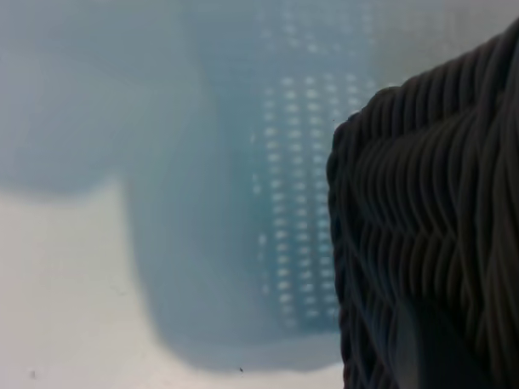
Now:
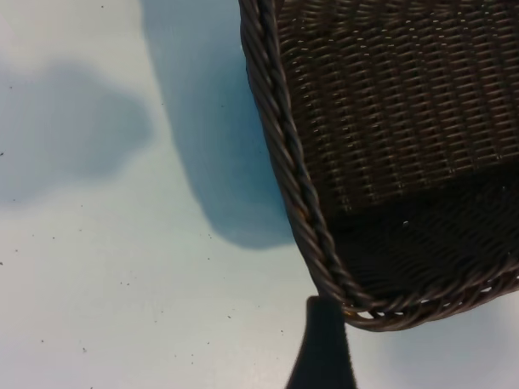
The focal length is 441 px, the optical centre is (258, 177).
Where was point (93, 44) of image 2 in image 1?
out of view
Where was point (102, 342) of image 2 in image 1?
[68, 374]
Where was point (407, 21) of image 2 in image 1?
out of view
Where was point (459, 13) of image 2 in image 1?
out of view
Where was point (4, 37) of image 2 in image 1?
out of view
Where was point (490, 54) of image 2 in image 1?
out of view
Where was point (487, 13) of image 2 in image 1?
out of view
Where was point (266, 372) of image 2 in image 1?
out of view
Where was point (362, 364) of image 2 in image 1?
out of view
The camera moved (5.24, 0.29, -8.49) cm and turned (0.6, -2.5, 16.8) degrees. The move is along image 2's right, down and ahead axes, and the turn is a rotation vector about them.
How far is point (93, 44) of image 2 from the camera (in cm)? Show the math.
Match in image 1: out of view, so can't triangulate
Depth ≈ 30.2 cm
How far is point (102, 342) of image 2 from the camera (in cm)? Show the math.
Match in image 1: (68, 374)
Lens distortion: small
Corrected for the turn = (68, 374) rotated by (-0.6, 2.5, -16.8) degrees = (154, 420)
Shift in y = 420 − 342 = 78 px
Pixels from centre = 420 − 177 = 243 px
Depth = (focal length × move down − pixels from centre × move ahead) ÷ shift = (441 × 0.29 − 243 × (-8.49)) ÷ 78 = (127.89 − (-2063.07)) ÷ 78 = 2190.96 ÷ 78 = 28.1 cm
